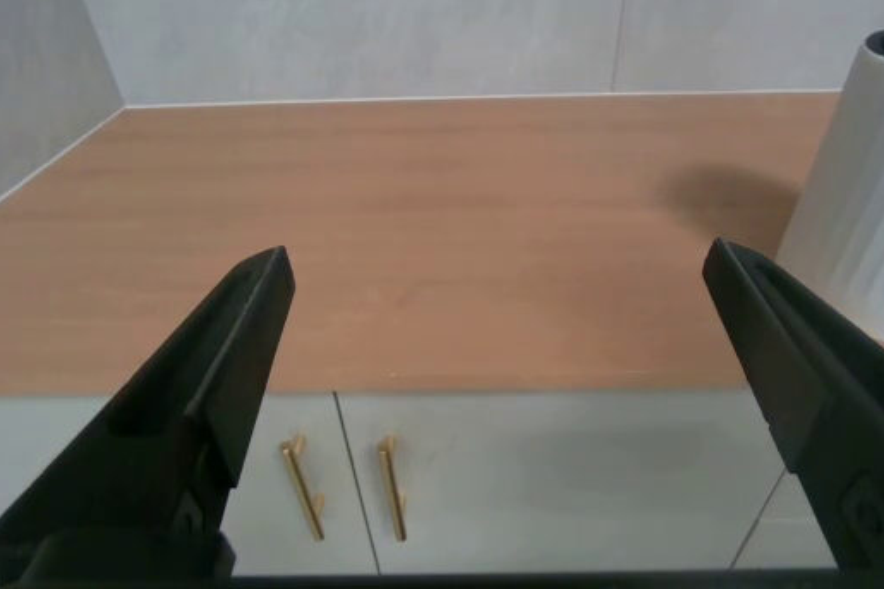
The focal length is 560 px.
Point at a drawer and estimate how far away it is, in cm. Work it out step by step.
Pixel: (558, 483)
Edges: (360, 484), (775, 479)
Size in the image = sqrt((775 - 360)^2 + (484 - 479)^2) = 415 px
True size: about 40.0 cm
Depth = focal length * true size / size in the image = 560 * 40.0 / 415 = 54.0 cm
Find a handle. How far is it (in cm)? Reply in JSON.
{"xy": [292, 449], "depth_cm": 48.5}
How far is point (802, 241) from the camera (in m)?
0.466
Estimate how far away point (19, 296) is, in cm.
52.4
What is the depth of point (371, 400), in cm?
44.7
